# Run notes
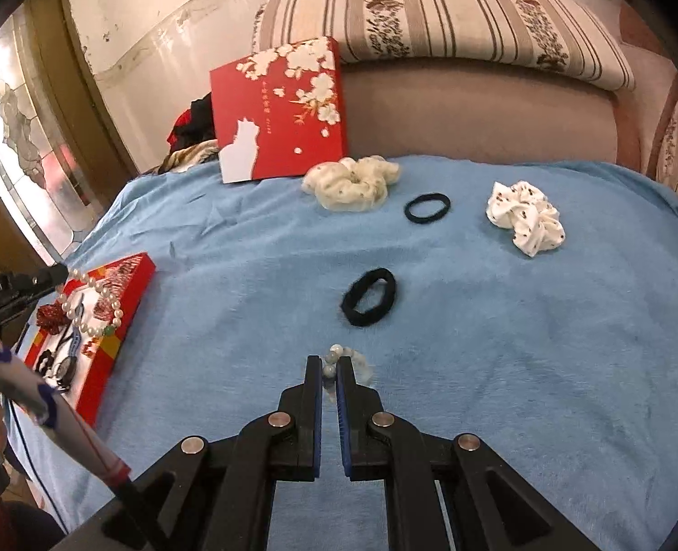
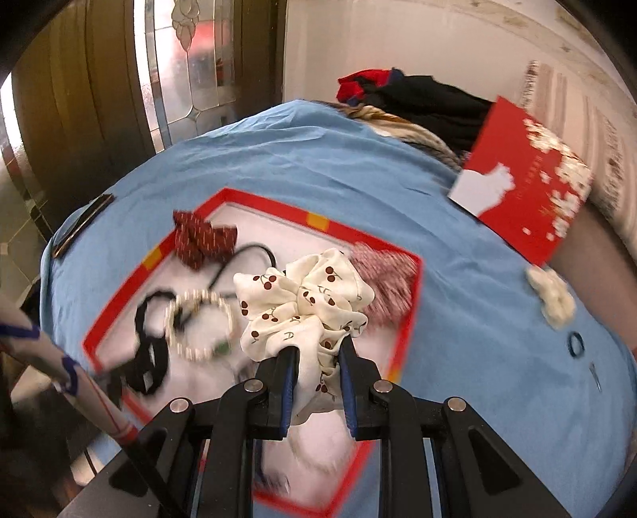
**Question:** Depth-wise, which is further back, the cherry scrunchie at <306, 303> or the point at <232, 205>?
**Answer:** the point at <232, 205>

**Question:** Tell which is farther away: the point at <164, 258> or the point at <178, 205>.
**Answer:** the point at <178, 205>

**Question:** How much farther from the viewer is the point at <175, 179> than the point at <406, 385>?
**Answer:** 0.143 metres

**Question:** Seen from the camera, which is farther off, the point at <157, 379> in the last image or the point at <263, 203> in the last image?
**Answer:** the point at <263, 203> in the last image

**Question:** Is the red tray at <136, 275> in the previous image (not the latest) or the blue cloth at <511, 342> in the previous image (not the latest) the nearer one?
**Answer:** the blue cloth

